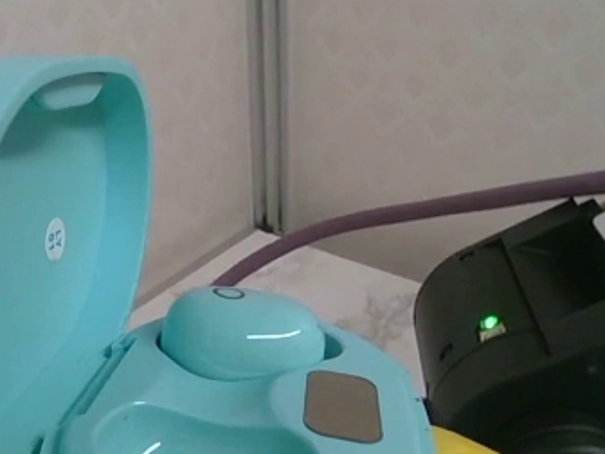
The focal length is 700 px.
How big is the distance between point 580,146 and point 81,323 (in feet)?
2.203

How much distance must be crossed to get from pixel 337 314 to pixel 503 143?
24.0 cm

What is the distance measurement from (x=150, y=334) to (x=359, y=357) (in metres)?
0.028

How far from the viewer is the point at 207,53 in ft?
2.487

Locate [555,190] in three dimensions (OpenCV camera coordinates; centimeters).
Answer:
(8.2, -1.2, 23.7)

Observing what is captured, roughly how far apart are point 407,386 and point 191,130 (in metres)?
0.705

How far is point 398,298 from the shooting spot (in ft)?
2.433

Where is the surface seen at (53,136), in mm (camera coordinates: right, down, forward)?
(-29, -11, 80)

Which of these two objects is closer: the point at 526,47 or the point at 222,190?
the point at 526,47

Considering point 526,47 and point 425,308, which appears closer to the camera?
point 425,308

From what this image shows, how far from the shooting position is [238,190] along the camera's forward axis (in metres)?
0.881

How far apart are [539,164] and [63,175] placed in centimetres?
68.9

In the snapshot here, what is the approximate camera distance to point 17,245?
76mm

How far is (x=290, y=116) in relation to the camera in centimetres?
86.2

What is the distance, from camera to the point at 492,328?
194mm

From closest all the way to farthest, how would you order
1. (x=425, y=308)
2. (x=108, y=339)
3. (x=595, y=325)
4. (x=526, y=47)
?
(x=108, y=339), (x=595, y=325), (x=425, y=308), (x=526, y=47)

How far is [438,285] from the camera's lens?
0.747ft

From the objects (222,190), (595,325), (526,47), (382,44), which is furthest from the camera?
(222,190)

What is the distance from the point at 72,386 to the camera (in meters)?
0.081

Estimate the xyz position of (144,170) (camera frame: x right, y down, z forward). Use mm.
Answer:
(-23, -8, 99)

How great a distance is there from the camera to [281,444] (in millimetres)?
72

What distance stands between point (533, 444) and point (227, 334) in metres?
0.114
